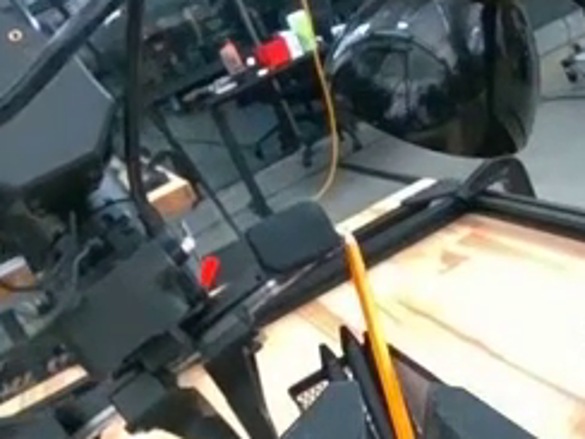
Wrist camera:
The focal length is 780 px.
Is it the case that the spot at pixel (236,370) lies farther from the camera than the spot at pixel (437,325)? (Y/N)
N.

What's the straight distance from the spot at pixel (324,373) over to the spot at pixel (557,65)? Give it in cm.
Approximately 462.5 centimeters.

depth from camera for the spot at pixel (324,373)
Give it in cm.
Approximately 37.3 centimeters.

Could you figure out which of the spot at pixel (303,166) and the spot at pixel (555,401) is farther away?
The spot at pixel (303,166).

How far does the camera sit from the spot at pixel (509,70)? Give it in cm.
Approximately 42.5 centimeters.

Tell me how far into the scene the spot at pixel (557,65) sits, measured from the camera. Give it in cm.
Approximately 462.0 centimeters.

